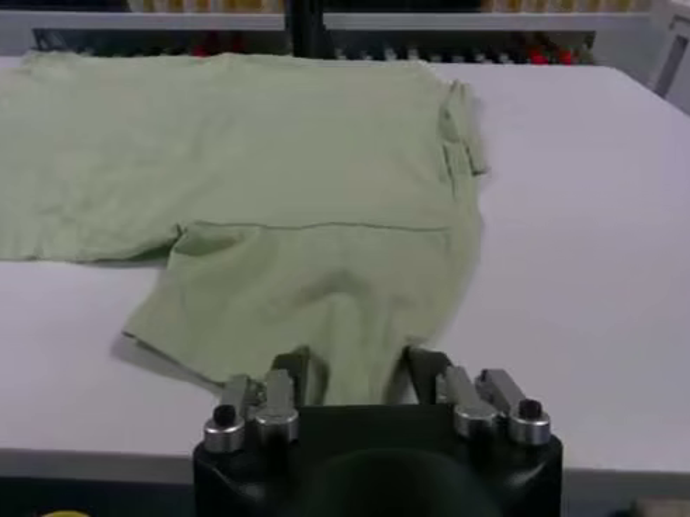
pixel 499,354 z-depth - 27.8 cm
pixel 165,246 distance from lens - 34.6 cm
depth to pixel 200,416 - 24.4 cm
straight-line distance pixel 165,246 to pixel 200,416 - 14.8 cm
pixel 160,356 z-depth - 27.4 cm
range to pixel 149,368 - 26.7 cm
